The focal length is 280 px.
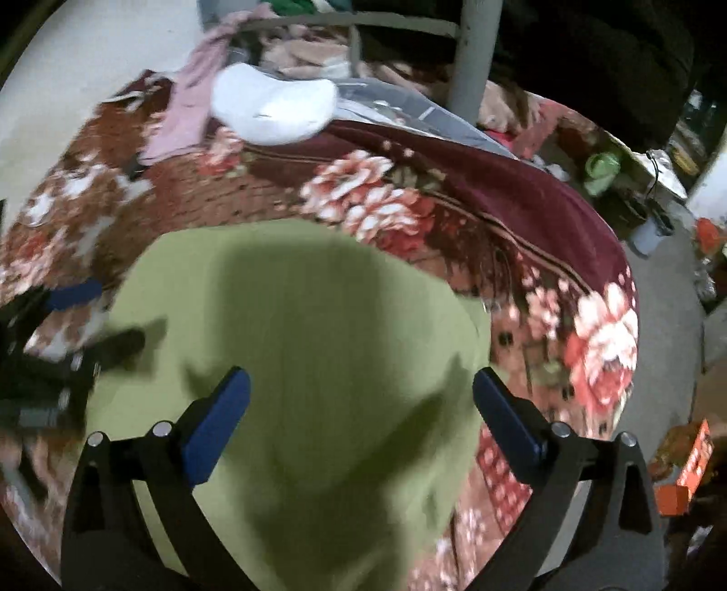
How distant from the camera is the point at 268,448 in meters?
0.13

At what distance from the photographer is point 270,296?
0.487ft

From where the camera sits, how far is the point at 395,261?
0.15 m

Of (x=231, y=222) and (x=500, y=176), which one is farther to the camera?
(x=231, y=222)

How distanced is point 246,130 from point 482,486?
0.53 meters

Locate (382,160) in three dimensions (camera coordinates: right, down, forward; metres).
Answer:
(0.023, -0.153, 0.295)

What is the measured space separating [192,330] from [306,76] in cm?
48.2

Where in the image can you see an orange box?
(686,473)

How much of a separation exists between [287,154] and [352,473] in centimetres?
37.0

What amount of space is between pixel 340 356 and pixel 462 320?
0.208 ft

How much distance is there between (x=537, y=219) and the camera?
0.21 meters

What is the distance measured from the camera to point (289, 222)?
16.3 cm

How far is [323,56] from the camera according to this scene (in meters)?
0.36

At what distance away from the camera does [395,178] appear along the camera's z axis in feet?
0.92

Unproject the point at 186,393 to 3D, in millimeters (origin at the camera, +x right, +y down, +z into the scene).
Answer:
(-106, 60, 138)

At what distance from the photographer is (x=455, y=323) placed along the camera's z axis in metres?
0.13

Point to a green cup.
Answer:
(602, 171)

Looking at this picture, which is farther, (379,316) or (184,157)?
(184,157)

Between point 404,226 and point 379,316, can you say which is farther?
point 404,226
